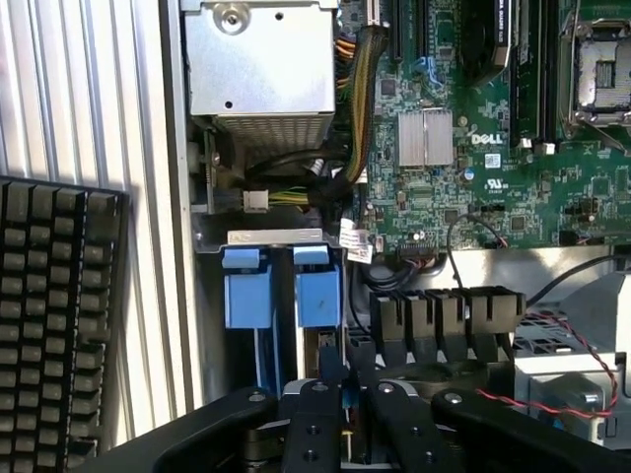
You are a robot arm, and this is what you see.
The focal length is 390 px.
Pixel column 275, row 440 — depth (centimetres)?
Approximately 9.8 centimetres.
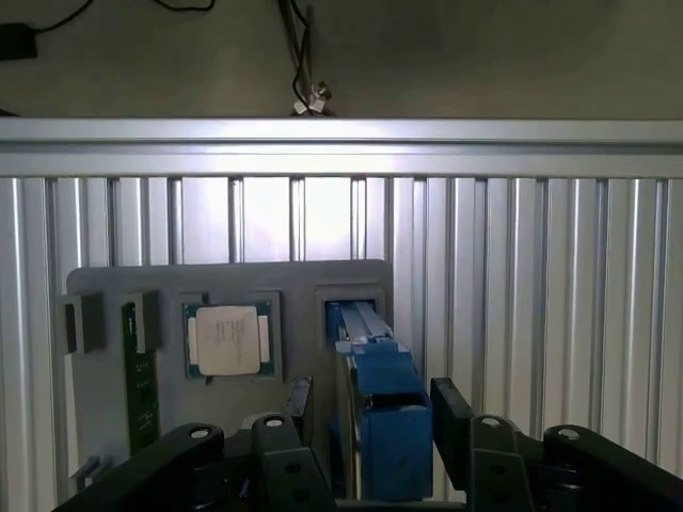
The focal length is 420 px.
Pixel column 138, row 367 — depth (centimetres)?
Approximately 25.2 centimetres.
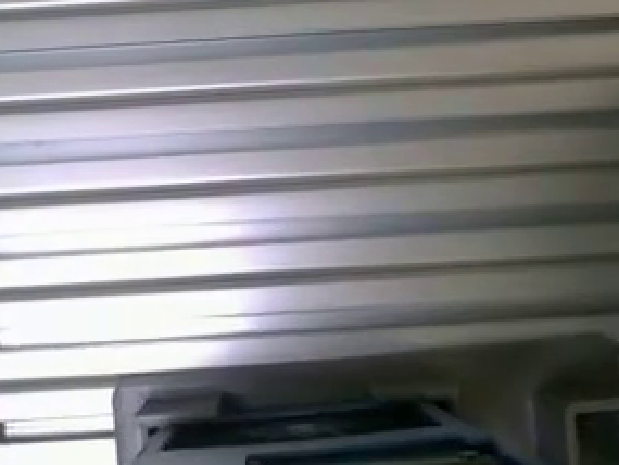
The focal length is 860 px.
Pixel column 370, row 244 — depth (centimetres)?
Approximately 36.9 centimetres.
